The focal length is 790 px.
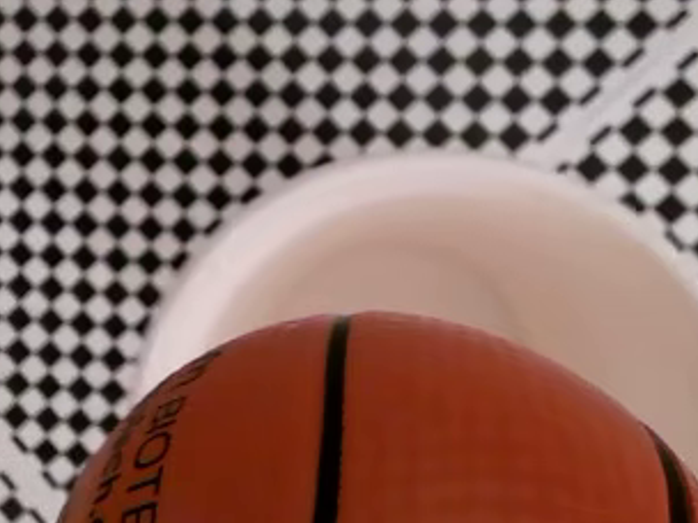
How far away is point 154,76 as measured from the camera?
0.20 meters

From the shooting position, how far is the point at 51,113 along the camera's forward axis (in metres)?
0.20

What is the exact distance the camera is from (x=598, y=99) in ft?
0.66

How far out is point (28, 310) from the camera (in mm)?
208

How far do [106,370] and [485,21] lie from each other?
0.13m

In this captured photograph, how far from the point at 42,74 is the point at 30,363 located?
78mm

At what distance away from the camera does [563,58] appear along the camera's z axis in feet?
0.66

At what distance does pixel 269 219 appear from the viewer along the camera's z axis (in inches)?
4.62

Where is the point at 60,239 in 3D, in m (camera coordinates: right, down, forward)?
(-0.077, -0.006, 0.206)

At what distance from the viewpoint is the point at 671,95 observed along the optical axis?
0.20 metres

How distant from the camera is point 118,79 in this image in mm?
202

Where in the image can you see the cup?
[600,271]

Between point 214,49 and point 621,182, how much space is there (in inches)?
4.09

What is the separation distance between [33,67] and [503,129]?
0.12 meters

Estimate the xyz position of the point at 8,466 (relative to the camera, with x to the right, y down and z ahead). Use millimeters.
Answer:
(-95, 58, 212)
